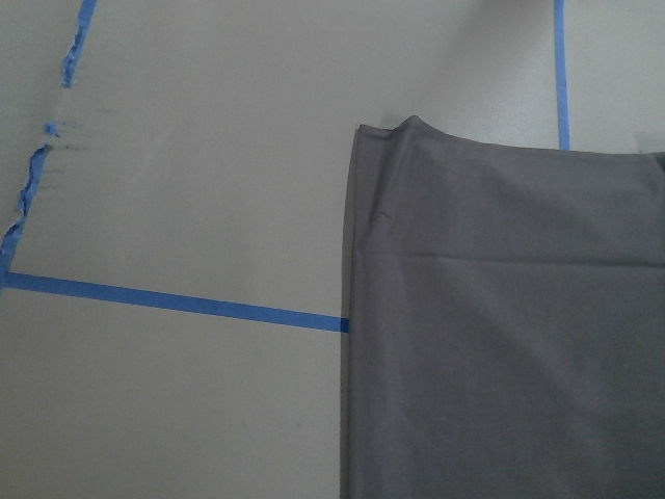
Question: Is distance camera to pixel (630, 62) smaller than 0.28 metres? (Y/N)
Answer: N

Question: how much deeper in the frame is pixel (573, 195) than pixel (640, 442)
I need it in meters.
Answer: About 0.054 metres.

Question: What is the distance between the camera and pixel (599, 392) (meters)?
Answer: 0.346 metres from the camera.

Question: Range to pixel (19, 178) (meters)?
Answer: Roughly 0.325 metres.

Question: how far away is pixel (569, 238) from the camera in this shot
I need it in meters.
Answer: That's 0.380 metres.

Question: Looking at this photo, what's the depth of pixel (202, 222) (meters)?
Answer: About 0.337 metres from the camera.

